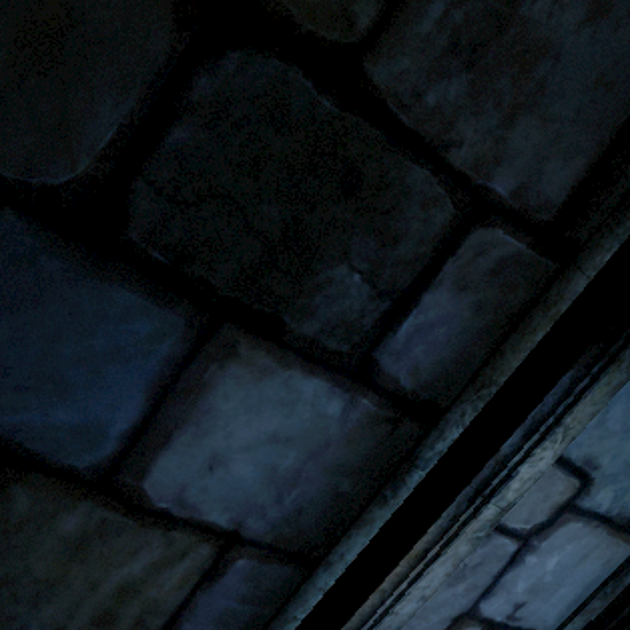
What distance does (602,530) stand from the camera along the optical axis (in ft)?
6.16

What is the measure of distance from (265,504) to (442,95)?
0.93 m

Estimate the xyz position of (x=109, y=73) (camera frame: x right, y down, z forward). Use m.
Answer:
(-0.32, -0.37, 0.99)

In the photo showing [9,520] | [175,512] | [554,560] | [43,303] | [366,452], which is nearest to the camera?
[43,303]

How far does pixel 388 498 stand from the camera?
154cm

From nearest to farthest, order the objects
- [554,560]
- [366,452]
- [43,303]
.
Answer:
[43,303] → [366,452] → [554,560]

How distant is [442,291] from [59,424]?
81cm

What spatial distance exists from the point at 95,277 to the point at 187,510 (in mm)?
585

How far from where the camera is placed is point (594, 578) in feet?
6.48

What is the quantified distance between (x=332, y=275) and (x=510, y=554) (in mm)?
1065

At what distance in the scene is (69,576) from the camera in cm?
138

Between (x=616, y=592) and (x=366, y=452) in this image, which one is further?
(x=616, y=592)

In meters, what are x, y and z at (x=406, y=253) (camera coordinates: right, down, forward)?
(0.18, -0.12, 1.29)

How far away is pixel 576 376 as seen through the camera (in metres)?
1.61

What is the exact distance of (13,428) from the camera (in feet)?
3.89

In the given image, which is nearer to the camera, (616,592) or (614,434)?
(614,434)

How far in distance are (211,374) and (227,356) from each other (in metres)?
0.05

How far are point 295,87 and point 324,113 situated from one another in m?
0.07

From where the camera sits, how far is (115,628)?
4.87ft

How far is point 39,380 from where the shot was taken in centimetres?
116

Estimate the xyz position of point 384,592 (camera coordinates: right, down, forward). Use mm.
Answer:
(189, 773, 1753)

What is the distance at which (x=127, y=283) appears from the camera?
114 centimetres

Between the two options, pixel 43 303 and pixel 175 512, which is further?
pixel 175 512
